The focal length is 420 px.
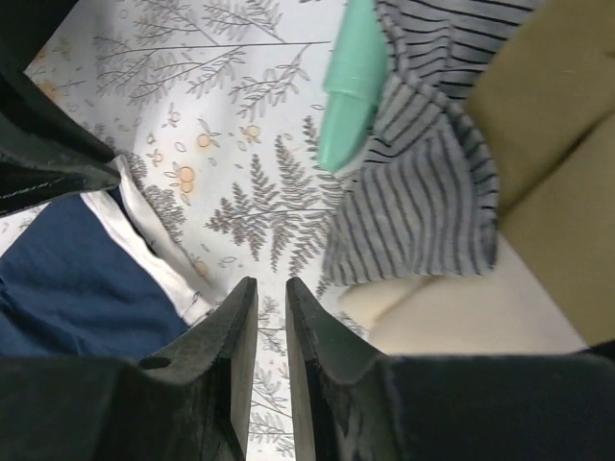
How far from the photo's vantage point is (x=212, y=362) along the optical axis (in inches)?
2.88

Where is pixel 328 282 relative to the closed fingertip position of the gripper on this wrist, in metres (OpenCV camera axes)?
(0.024, 0.009, 0.083)

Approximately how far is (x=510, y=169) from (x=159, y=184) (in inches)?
7.91

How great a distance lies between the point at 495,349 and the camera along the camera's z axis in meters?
0.154

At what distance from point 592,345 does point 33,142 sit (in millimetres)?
248

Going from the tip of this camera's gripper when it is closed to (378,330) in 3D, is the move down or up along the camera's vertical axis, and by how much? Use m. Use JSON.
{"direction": "down", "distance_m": 0.025}

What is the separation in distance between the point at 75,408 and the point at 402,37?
0.548 ft

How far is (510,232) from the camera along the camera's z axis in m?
0.159

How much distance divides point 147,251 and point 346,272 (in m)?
0.137

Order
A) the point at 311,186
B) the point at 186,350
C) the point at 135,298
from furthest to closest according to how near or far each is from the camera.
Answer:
the point at 135,298, the point at 311,186, the point at 186,350

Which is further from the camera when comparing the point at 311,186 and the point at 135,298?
the point at 135,298

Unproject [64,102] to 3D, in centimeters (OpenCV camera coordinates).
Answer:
(-17.7, -9.3, 28.8)

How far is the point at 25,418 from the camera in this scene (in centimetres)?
2.9

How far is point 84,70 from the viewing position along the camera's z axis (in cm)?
28.1

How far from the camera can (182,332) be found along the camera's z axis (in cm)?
25.8

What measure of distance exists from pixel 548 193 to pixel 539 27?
0.064 m

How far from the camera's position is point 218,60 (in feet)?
0.809

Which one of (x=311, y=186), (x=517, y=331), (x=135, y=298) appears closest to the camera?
(x=517, y=331)

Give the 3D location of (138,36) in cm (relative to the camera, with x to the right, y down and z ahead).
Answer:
(-11.1, -12.7, 26.5)

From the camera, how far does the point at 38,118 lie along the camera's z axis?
0.682ft

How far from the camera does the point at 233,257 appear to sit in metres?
0.250

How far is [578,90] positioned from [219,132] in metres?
0.177

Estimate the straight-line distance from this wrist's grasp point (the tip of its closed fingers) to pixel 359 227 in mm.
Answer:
56

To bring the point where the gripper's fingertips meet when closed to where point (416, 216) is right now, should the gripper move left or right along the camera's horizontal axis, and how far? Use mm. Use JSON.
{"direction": "right", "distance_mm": 57}

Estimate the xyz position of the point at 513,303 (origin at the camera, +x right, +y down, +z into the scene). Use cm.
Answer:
(7.3, 2.6, 15.3)

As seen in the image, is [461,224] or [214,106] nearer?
[461,224]
